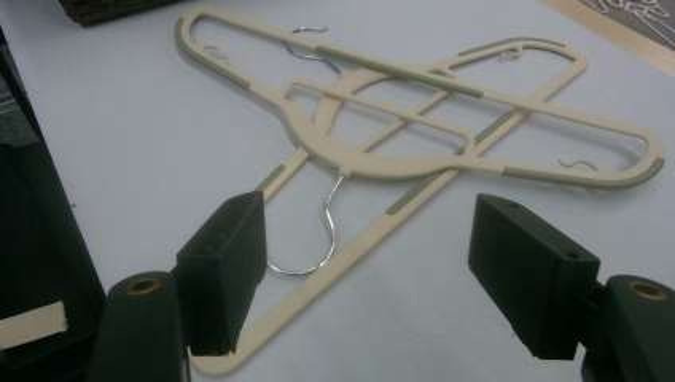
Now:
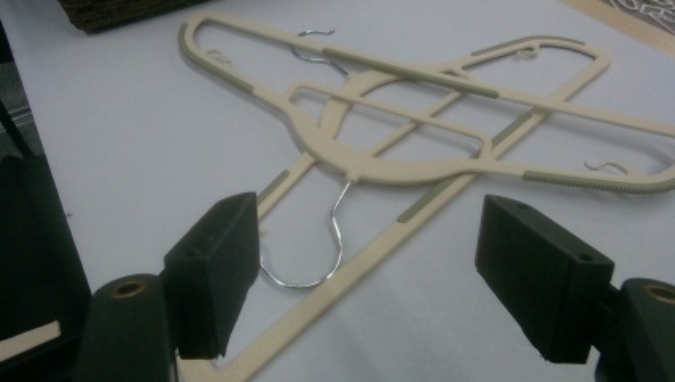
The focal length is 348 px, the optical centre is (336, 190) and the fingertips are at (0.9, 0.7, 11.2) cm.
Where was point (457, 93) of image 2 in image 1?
[444, 92]
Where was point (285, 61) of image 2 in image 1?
[280, 58]
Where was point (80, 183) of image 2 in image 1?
[83, 175]
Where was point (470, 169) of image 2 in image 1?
[454, 165]
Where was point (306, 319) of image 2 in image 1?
[302, 302]
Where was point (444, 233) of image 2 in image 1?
[430, 225]
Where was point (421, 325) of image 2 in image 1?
[407, 308]
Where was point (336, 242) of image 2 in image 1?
[330, 232]
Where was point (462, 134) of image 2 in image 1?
[448, 132]
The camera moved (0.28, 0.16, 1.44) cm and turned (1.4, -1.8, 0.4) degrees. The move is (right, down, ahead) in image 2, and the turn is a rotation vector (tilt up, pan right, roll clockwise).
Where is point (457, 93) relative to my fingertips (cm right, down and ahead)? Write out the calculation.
Match in image 1: (444, 92)
Lens distortion: small
Corrected for the turn = (444, 92) rotated by (-1.4, 1.8, -0.4) degrees = (455, 99)
Shift in y = 99 - 93 = 6 px, too small to triangulate
Depth ~ 28.2 cm
Right of the camera ~ 9.9 cm
Down from the camera ~ -8.0 cm
Offset = (right, down, depth) - fingertips = (9.9, -8.0, 28.2) - (0.9, 0.7, 11.2) = (9.0, -8.7, 17.0) cm
Would closing now pinch that exact spot? no
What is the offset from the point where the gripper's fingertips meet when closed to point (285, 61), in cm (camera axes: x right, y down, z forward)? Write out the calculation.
Match in image 1: (280, 58)
Lens distortion: small
Corrected for the turn = (280, 58) rotated by (-1.4, 1.8, -0.4) degrees = (291, 69)
Shift in y = 69 - 61 = 8 px, too small to triangulate
Depth ~ 30.1 cm
Right of the camera = (x - centre x) * depth / focal length = (285 - 336) * 30.1 / 348 = -4.4 cm
Down from the camera = (y - centre y) * depth / focal length = (61 - 190) * 30.1 / 348 = -11.2 cm
Offset = (right, down, depth) - fingertips = (-4.4, -11.2, 30.1) - (0.9, 0.7, 11.2) = (-5.3, -11.9, 18.9) cm
Would closing now pinch that exact spot? no
